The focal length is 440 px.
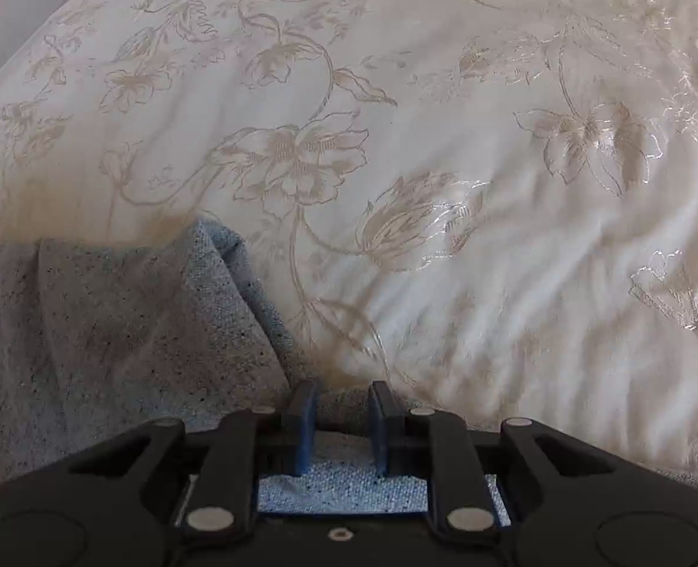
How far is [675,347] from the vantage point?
0.16 meters

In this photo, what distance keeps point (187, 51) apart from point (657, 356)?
37.6 cm

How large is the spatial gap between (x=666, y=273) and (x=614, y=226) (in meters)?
0.03

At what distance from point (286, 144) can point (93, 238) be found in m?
0.13

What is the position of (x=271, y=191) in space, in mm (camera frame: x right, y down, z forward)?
(-41, -49, 229)

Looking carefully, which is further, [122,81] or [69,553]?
[122,81]

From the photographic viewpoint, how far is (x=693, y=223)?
17.5cm

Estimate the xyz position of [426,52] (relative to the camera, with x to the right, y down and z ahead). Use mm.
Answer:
(50, -148, 252)

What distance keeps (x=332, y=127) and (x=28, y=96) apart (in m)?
0.38

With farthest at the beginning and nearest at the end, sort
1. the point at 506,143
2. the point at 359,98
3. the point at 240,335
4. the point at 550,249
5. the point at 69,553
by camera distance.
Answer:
the point at 359,98, the point at 506,143, the point at 550,249, the point at 240,335, the point at 69,553

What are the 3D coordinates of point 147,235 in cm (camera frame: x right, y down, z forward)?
(-11.3, -2.7, 23.0)

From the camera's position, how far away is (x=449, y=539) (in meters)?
0.05

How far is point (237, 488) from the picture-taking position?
0.209ft

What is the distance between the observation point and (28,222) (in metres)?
0.26

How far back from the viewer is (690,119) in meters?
0.20

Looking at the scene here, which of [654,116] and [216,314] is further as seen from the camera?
[654,116]

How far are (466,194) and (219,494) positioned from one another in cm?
18.1

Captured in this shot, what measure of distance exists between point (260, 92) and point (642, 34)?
0.921 feet

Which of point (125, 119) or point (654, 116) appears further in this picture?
point (125, 119)

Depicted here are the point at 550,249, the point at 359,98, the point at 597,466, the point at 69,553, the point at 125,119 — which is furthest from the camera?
the point at 125,119

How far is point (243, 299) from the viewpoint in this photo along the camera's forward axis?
16.5 cm

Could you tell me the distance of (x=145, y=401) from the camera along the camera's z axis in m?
0.16

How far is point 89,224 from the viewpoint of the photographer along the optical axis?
9.61 inches
